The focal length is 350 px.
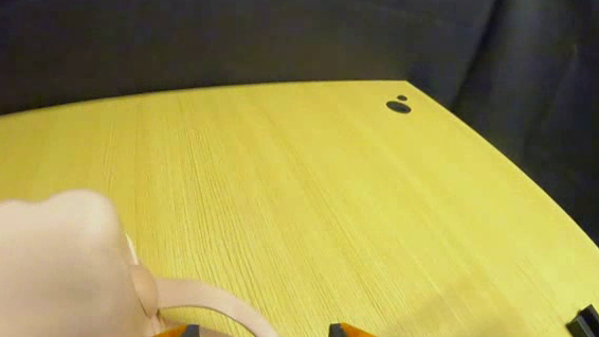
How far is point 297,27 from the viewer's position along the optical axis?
584 mm

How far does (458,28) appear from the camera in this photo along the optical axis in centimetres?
73.6

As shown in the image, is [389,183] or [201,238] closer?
[201,238]

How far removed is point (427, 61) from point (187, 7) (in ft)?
1.943

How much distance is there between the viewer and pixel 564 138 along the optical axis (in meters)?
0.753

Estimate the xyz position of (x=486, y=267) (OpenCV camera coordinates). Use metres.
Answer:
(0.249, 0.145, 0.388)

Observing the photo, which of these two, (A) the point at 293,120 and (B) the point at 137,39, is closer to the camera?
(B) the point at 137,39

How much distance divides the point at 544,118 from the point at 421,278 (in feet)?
2.548

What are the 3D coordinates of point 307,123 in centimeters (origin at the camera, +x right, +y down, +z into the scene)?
(1.4, -9.0, 60.0)

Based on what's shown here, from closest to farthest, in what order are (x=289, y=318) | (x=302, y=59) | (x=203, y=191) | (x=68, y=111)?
(x=289, y=318) < (x=203, y=191) < (x=68, y=111) < (x=302, y=59)

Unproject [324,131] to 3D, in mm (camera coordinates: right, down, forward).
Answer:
(43, -71, 585)

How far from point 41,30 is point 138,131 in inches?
10.19

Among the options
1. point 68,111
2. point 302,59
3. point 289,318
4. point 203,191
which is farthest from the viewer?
point 302,59

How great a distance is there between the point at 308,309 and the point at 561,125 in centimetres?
91.2

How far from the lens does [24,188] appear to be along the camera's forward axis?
1.186 ft

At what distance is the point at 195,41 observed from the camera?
1.736 ft

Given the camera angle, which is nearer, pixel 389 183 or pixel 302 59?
pixel 389 183

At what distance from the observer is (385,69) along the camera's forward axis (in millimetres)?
760

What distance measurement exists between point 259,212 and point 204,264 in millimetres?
105

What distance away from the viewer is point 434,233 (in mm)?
427

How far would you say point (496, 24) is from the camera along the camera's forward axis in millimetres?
776

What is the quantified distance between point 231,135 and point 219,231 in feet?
0.699

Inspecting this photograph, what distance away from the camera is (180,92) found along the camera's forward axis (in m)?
0.614
